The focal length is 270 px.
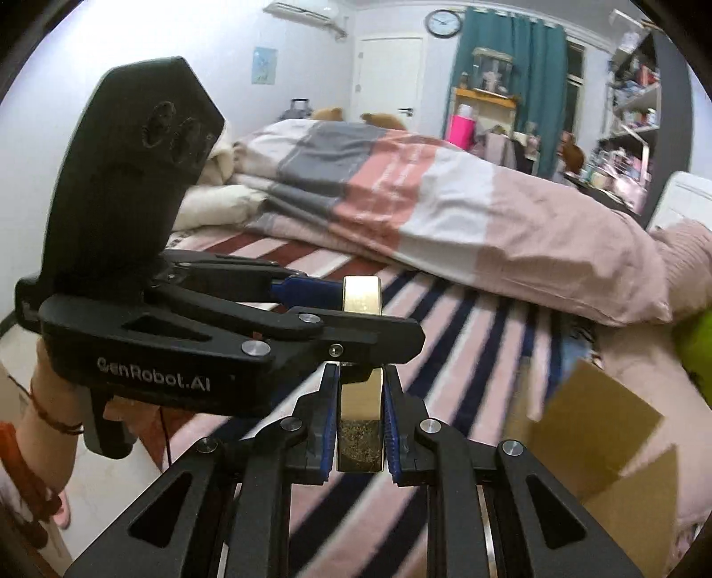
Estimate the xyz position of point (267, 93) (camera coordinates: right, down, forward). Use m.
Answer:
(-0.822, -1.972, 1.913)

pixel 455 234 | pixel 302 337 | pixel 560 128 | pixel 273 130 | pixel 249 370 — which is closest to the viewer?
pixel 249 370

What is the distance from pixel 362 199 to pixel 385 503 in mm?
543

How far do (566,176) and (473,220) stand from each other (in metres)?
1.945

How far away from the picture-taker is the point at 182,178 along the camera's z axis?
8.9cm

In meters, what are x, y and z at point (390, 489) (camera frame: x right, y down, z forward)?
(0.036, 0.189, 0.231)

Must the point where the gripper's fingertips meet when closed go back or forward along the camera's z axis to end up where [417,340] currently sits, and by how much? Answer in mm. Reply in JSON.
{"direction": "back", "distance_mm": 33}

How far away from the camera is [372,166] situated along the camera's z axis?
0.592 meters

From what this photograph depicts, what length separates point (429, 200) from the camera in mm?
525

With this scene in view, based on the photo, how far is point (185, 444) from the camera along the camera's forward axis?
23.4cm

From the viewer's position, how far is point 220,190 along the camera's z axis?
1.968 ft

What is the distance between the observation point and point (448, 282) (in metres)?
0.558

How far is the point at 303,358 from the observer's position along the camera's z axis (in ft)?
0.221

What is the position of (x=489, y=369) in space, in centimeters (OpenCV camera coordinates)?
(20.3, 9.9, 37.0)

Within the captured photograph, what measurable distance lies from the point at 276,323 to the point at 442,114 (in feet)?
10.358

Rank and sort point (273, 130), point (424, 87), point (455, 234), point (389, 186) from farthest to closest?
point (424, 87) → point (273, 130) → point (389, 186) → point (455, 234)

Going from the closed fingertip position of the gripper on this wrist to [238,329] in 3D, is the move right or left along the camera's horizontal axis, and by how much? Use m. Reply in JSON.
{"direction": "left", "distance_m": 0.033}

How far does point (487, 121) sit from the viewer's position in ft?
6.596

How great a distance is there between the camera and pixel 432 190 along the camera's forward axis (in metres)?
0.525

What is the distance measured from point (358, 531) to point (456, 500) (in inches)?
8.74

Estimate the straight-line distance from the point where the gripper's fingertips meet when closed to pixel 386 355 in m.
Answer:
0.043

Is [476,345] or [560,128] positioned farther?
[560,128]

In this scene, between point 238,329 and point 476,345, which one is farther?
point 476,345

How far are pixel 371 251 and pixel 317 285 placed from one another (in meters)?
0.459

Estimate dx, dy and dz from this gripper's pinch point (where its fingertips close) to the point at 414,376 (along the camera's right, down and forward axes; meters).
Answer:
(0.079, 0.063, 0.226)

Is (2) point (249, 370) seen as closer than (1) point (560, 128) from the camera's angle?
Yes

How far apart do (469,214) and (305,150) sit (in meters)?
0.439
